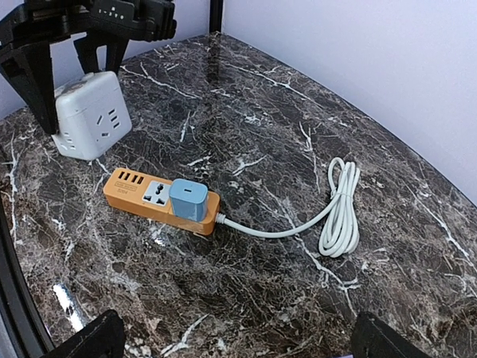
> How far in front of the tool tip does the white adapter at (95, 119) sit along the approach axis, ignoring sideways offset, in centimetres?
12.9 cm
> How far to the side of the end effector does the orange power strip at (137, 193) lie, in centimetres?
left by 13.5 cm
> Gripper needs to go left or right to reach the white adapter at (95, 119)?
left
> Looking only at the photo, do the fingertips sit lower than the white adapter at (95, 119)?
yes
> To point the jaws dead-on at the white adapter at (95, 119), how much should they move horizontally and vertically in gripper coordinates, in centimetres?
left by 11.1 cm and up by 5.7 cm
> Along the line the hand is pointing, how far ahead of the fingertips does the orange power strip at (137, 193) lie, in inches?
9.7 in
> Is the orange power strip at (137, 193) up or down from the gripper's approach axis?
down
